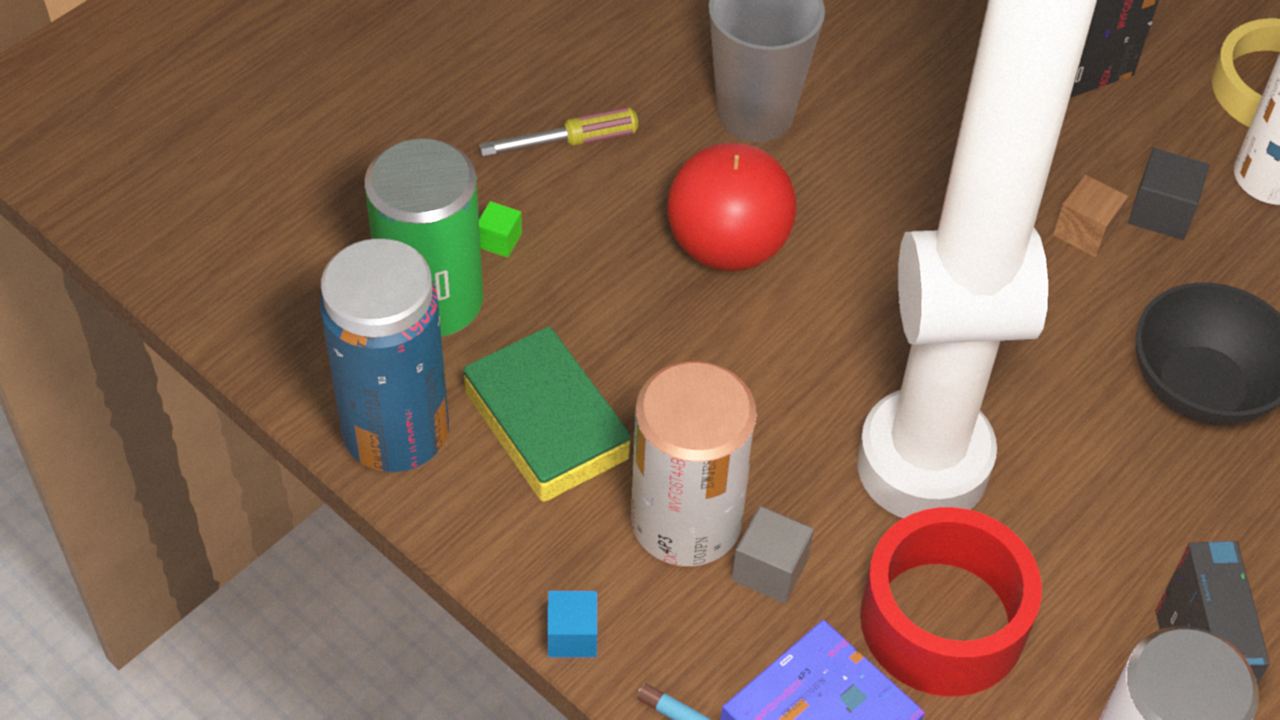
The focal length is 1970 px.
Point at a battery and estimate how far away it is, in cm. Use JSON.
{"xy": [667, 704], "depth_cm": 109.2}
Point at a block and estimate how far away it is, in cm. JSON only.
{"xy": [499, 229], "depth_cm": 127.3}
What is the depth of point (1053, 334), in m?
1.264
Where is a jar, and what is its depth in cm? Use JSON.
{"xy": [385, 354], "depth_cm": 108.5}
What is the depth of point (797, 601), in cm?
114.4
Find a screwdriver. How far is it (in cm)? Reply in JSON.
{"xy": [571, 132], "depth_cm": 133.3}
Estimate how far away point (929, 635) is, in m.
1.080
